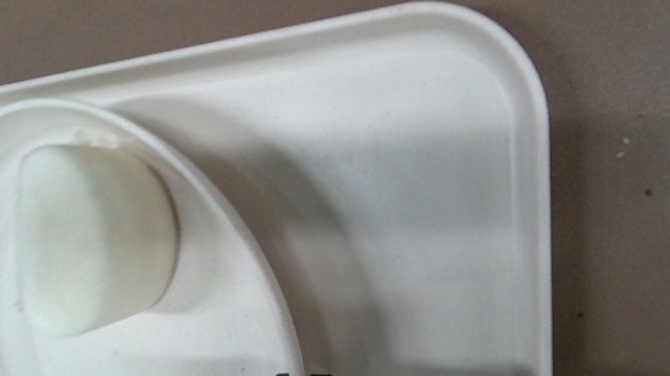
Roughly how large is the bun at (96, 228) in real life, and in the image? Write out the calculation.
True size ≈ 6.0 cm
Edge pixels: (96, 146), (96, 328)
Size in pixels = 328 - 146 = 182 px
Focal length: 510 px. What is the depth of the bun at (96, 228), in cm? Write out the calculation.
Distance from the camera = focal length × true size / size in pixels = 510 × 6.0 / 182 = 16.8 cm
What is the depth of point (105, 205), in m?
0.159
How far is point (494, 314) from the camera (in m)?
0.140
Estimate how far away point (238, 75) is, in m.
0.167
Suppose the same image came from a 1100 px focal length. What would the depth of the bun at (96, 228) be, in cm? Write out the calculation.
Distance from the camera = focal length × true size / size in pixels = 1100 × 6.0 / 182 = 36.3 cm
